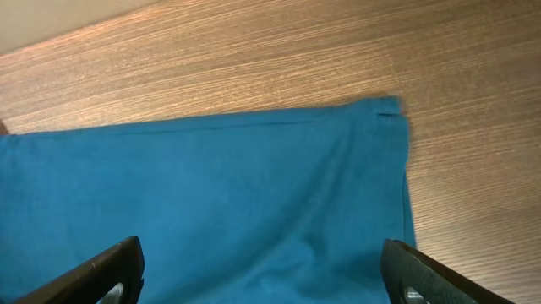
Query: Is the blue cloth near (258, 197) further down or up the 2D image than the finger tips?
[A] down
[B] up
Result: B
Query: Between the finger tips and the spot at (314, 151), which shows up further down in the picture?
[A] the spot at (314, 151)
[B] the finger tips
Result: B
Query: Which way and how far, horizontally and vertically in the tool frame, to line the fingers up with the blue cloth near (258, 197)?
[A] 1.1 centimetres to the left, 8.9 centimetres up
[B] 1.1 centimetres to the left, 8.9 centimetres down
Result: B
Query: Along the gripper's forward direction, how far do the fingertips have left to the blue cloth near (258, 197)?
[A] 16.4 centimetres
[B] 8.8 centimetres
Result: A
